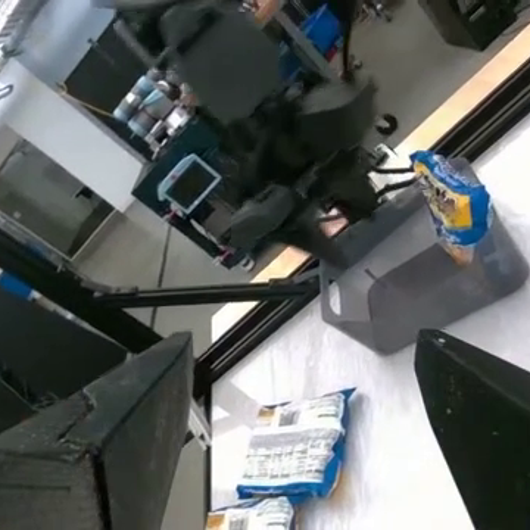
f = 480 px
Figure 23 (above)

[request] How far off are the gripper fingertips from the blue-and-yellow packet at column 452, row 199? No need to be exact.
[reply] Approximately 14 in
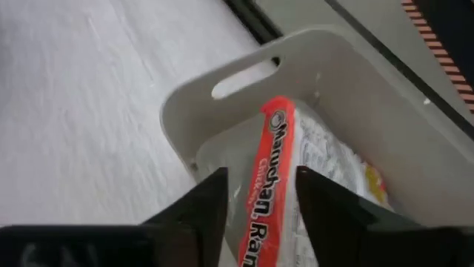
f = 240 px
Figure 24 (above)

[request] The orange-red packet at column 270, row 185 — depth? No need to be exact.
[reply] Approximately 5 in
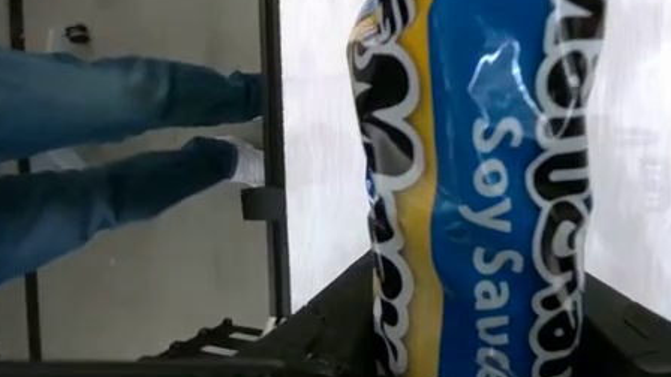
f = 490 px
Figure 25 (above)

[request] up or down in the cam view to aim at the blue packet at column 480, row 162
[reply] Up
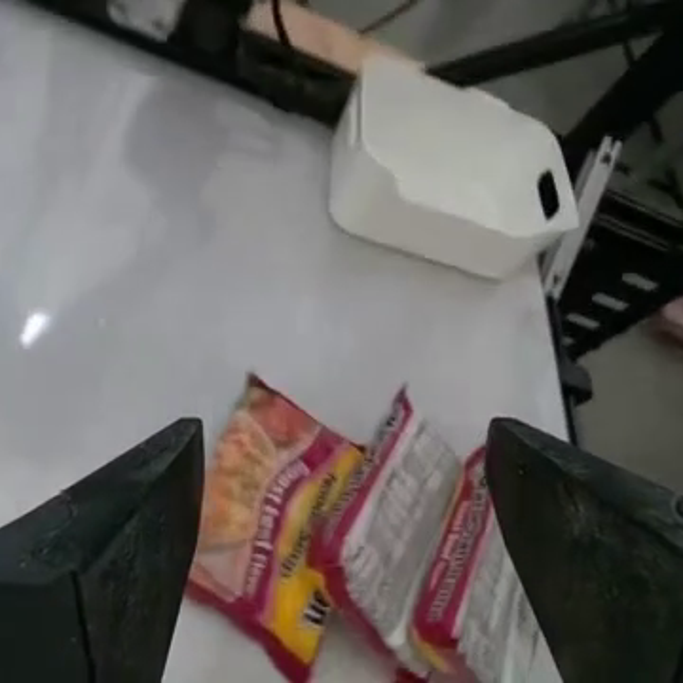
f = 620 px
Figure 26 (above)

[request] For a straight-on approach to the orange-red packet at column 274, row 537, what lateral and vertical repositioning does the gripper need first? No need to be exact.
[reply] Left: 1 in, down: 6 in
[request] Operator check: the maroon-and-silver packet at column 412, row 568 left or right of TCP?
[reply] Right
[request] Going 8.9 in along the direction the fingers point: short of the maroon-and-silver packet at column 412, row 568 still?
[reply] No
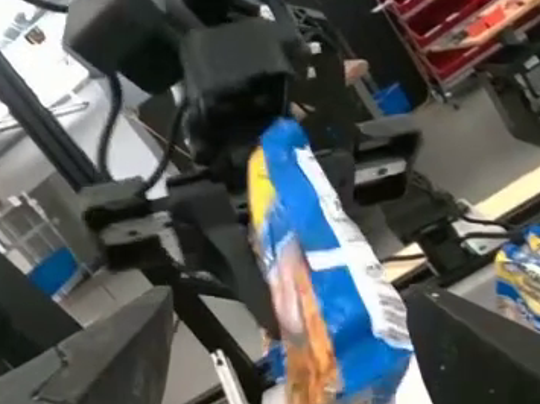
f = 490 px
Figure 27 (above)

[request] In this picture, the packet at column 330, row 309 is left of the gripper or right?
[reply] Right
